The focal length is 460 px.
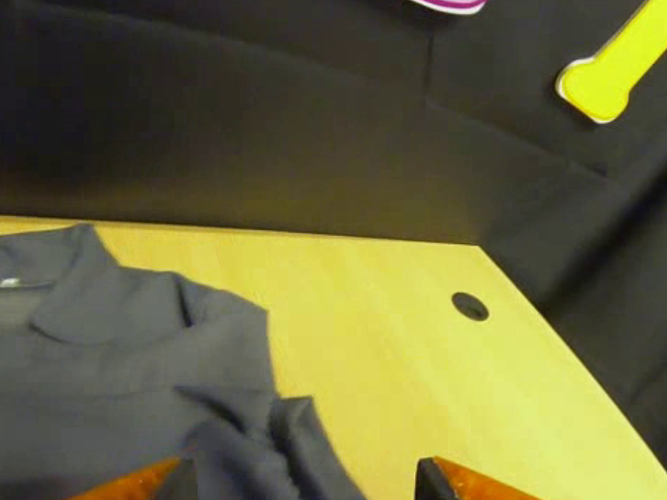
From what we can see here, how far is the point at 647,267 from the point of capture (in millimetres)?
596

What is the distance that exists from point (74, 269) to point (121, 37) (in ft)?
0.685

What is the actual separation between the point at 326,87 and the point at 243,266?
203mm

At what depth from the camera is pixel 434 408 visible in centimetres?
35.9

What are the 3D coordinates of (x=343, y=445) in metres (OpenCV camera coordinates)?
(0.009, 0.159, 0.299)

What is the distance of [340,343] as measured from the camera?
0.390 metres

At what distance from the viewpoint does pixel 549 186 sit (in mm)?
538

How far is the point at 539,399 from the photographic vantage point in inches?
16.28

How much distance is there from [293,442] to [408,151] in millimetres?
308

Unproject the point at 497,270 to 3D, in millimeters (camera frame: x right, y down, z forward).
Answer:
(231, 31, 615)

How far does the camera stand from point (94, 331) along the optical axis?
0.954ft

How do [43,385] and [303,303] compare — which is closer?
[43,385]

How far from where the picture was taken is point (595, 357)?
2.207 feet

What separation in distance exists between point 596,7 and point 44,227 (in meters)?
0.559

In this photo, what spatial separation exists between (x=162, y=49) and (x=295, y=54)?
9.3cm

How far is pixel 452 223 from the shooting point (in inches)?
22.10

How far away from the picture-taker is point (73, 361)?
0.261 meters

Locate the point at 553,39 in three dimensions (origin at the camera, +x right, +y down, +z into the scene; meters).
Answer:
(0.200, -0.217, 0.335)

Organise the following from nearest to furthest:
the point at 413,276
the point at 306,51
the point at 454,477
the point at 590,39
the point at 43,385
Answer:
the point at 454,477 → the point at 43,385 → the point at 306,51 → the point at 590,39 → the point at 413,276

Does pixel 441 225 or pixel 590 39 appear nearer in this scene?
pixel 590 39

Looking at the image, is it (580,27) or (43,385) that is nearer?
(43,385)

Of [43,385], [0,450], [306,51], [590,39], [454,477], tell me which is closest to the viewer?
[454,477]

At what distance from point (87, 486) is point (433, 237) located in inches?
19.65
